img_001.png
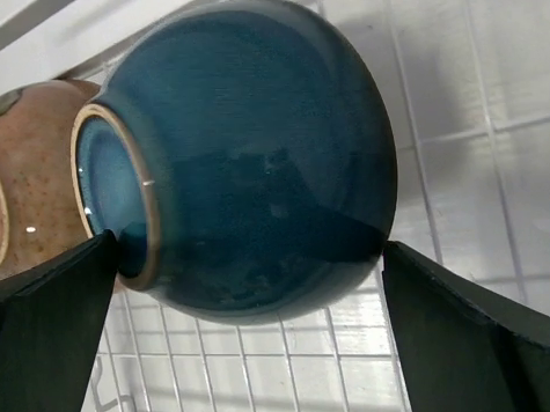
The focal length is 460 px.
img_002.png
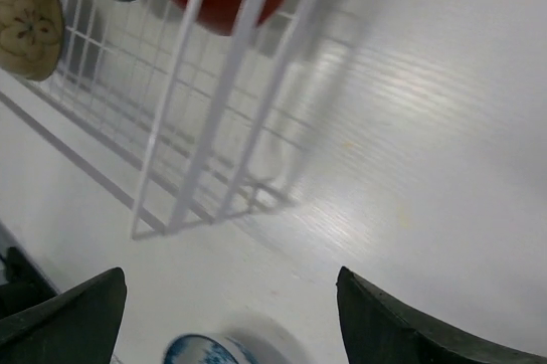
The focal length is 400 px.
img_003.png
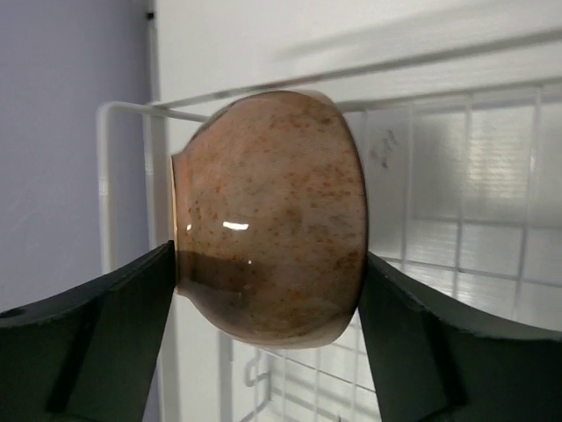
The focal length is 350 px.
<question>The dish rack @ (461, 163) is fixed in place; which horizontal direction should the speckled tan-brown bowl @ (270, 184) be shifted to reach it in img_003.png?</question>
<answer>right</answer>
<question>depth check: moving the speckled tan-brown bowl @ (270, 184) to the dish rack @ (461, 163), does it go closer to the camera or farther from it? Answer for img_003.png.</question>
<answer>farther</answer>
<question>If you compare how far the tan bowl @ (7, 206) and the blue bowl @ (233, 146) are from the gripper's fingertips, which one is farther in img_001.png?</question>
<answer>tan bowl</answer>
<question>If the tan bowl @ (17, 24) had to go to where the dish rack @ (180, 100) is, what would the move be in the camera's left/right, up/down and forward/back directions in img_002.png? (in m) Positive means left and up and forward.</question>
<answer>[-0.168, -0.078, 0.004]</answer>
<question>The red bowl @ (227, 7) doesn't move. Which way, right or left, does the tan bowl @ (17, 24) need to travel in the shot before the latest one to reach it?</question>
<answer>right</answer>
